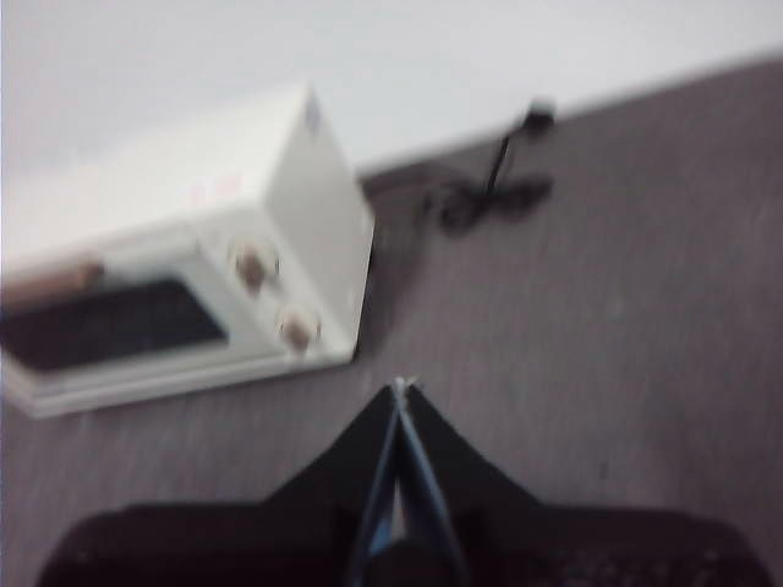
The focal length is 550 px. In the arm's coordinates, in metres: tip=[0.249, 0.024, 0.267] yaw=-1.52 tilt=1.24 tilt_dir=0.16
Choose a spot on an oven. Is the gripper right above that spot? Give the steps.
Oven: pixel (184, 280)
Spot straight below the gripper: below the image
Error right in the image ≈ -0.208 m
Error up in the image ≈ 0.244 m
Image right, in the arm's axes = (cos(yaw), sin(yaw)) = (cos(-1.52), sin(-1.52)) = (0.051, -0.999)
Image up, in the arm's axes = (-sin(yaw), cos(yaw)) = (0.999, 0.051)
Move = error right × image right + error up × image up = -0.208 × (0.051, -0.999) + 0.244 × (0.999, 0.051) = (0.233, 0.220) m
Target = tip + move = (0.249, 0.024) + (0.233, 0.220) = (0.482, 0.244) m
Distance to move = √(0.233² + 0.220²) = 0.320 m
Lined up (within 0.02 m)? 0.320 ≥ 0.02, so no
